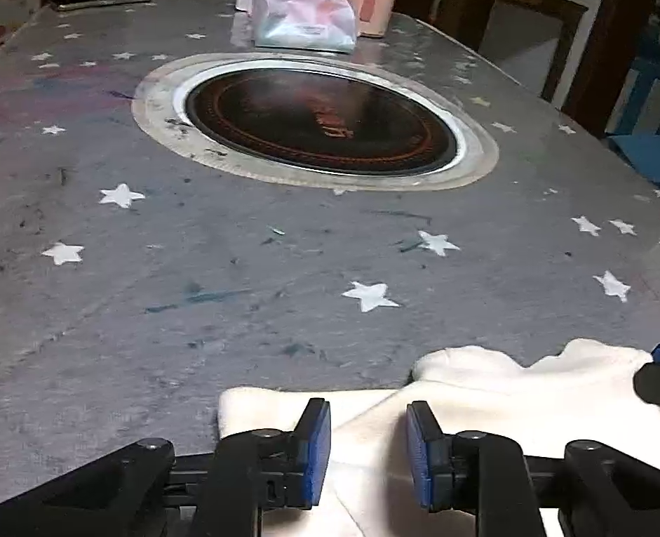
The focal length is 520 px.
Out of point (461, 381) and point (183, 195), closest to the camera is point (461, 381).
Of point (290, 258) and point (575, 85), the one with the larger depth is point (575, 85).
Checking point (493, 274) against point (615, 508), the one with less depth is point (615, 508).
